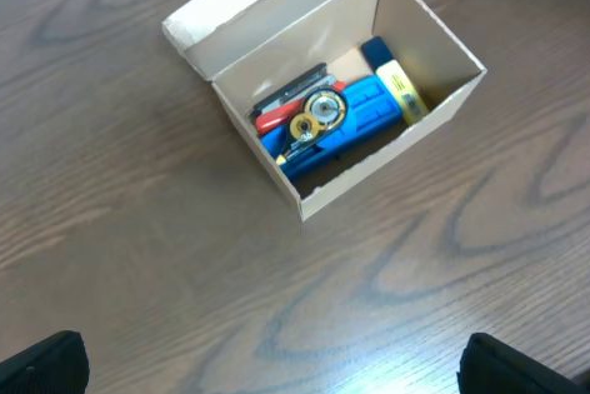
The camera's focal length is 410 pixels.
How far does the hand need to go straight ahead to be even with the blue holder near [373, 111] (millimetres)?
344mm
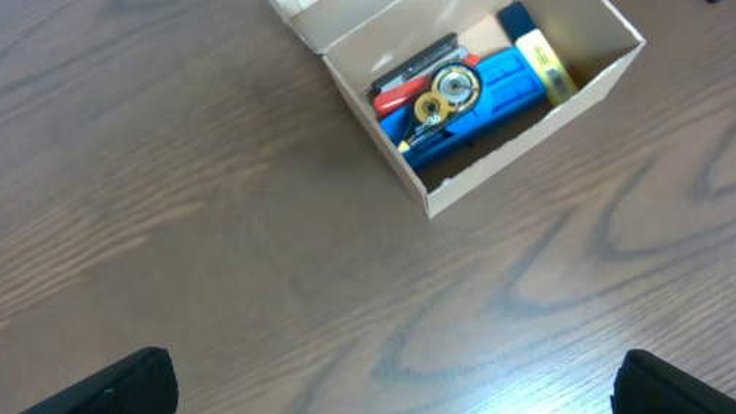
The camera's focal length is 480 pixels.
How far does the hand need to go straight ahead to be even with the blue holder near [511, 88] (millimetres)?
344mm
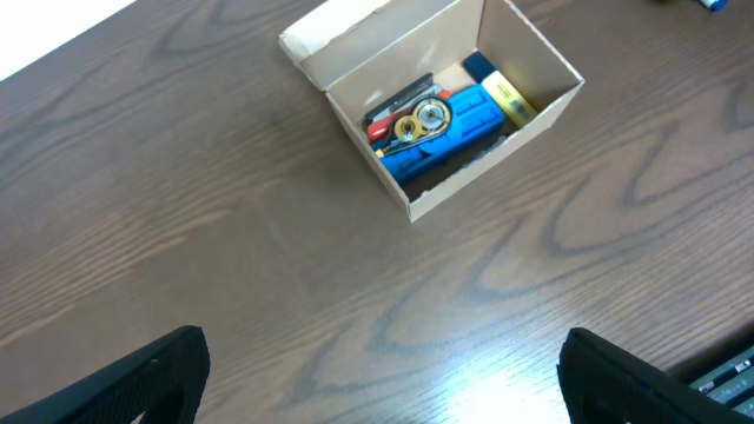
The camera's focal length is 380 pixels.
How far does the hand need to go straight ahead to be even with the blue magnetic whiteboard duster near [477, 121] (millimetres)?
343mm
